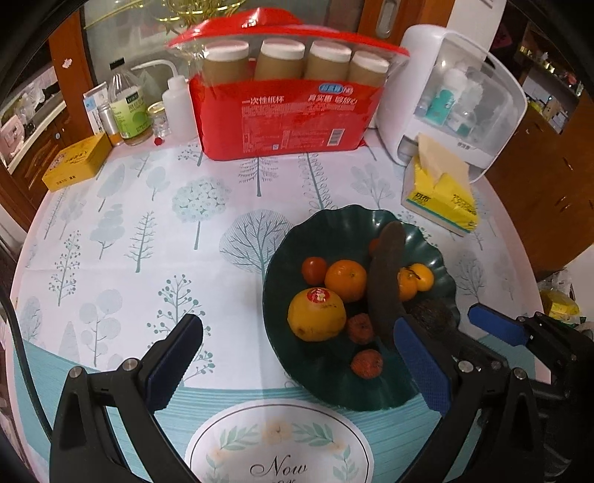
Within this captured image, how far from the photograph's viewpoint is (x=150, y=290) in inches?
9.01

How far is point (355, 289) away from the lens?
22.0 cm

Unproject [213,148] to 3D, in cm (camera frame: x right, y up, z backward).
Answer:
(-12.6, 15.8, -31.1)

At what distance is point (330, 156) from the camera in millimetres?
371

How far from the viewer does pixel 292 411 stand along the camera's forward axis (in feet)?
0.618

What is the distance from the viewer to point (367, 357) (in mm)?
195

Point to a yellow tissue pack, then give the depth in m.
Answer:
[442,197], 0.288 m

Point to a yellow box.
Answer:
(76, 162)

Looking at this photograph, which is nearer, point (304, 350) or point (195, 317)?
point (195, 317)

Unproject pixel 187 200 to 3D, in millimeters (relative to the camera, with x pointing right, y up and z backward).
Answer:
(-155, 72, -295)

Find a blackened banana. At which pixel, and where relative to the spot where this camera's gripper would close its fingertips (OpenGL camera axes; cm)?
(386, 275), offset (8.7, 1.2, -7.4)

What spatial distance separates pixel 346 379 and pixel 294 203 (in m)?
0.230

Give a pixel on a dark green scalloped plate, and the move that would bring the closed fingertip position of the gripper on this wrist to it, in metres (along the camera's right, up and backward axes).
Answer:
(334, 386), offset (0.038, -0.096, -0.061)

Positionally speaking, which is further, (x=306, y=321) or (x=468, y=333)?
(x=468, y=333)

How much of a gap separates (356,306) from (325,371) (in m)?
0.079

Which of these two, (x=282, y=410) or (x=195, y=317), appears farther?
(x=282, y=410)

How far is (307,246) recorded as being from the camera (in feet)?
0.860

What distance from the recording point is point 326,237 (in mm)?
273

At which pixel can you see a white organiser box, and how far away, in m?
(457, 97), 0.282 m

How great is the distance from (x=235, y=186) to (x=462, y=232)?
0.377 metres

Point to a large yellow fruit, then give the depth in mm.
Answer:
[316,316], 188 mm

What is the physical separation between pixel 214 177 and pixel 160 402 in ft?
1.049

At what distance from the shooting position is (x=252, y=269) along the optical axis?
0.845 feet
